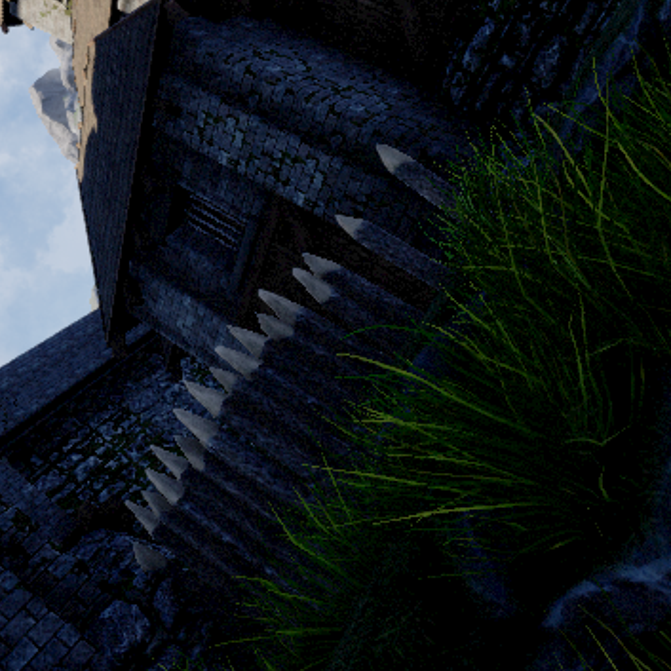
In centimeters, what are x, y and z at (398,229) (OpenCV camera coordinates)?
(85, -157, 916)

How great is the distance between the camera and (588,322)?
2.47 meters

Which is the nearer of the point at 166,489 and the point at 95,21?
the point at 166,489

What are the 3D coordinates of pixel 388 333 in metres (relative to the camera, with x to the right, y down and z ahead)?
(0.47, -0.02, 6.12)

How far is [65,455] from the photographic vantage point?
20.2 metres

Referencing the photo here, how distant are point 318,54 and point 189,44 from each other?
2473 millimetres

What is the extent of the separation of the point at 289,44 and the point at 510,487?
10.2 m

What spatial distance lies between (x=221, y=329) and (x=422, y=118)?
5.15 meters

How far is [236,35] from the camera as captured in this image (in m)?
10.1

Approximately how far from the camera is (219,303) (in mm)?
11533

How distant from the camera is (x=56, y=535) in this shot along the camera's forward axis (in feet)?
37.8

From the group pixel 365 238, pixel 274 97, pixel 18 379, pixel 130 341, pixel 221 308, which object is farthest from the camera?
pixel 130 341

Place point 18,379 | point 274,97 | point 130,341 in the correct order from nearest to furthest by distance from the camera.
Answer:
point 274,97, point 18,379, point 130,341

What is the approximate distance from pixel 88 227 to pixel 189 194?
370cm

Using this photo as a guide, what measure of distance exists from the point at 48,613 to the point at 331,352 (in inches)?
136

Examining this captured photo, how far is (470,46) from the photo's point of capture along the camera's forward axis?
10067 millimetres

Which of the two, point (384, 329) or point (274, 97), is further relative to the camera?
point (274, 97)

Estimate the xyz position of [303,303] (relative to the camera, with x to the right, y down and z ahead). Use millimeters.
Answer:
(-638, -572, 10685)

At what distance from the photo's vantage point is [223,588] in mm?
5730

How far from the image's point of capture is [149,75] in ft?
30.1

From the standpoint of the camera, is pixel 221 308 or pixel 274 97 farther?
pixel 221 308

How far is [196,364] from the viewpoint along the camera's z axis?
25893mm

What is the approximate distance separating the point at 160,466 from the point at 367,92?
16.0 meters
